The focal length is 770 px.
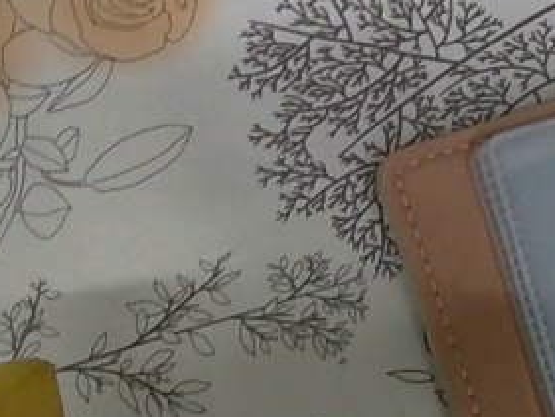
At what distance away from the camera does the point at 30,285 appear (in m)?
0.139

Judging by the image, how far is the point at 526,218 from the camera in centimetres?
12.3

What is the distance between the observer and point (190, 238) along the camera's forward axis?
0.450 ft

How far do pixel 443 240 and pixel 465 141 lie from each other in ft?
0.055

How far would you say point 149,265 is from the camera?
0.138 m

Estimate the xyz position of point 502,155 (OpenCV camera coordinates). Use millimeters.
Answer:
(36, -9, 123)

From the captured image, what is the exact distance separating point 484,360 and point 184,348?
0.051 meters

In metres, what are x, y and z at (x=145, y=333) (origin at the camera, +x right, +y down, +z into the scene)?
(-0.023, 0.021, 0.138)

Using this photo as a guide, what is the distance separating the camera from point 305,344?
13.6 centimetres

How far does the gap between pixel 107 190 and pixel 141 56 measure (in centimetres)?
2.5

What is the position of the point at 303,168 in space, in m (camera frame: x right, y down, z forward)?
(0.005, -0.007, 0.136)

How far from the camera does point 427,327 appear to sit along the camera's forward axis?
0.130 metres

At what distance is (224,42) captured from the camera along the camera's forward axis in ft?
0.446

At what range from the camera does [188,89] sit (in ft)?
0.448

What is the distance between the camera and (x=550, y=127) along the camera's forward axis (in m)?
0.124

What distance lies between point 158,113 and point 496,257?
0.063m
